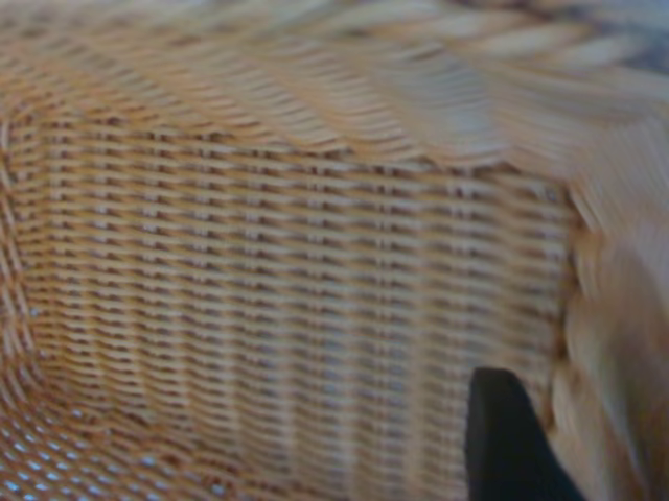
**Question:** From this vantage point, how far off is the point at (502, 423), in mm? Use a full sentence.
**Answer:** The point at (502, 423) is at a depth of 102 mm.

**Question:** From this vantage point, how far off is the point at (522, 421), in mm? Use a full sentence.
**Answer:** The point at (522, 421) is at a depth of 102 mm.

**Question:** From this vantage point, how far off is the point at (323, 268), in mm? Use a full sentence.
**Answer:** The point at (323, 268) is at a depth of 208 mm.

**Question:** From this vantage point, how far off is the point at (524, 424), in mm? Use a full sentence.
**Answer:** The point at (524, 424) is at a depth of 101 mm.

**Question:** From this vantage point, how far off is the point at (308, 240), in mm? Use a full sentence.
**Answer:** The point at (308, 240) is at a depth of 208 mm.

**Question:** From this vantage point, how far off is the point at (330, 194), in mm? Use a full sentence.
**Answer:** The point at (330, 194) is at a depth of 198 mm.

